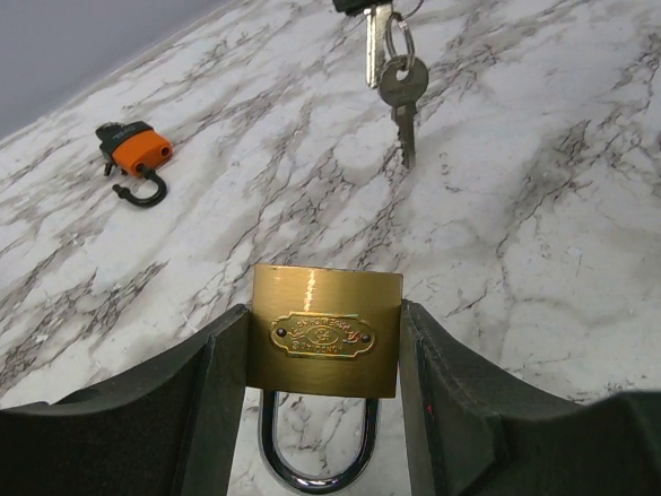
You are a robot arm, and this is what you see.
Is the gap between the camera and the spot at pixel (217, 175) smaller than 21 inches? Return a boolean. True
Depth to the spot at pixel (632, 90), please. Report lengths in inches. Just the number. 12.2
Please tell me whether the spot at pixel (525, 277) or the spot at pixel (321, 128) is farther from the camera. spot at pixel (321, 128)
What distance is the spot at pixel (238, 211) from the camera at (inches)? Just the number. 12.9
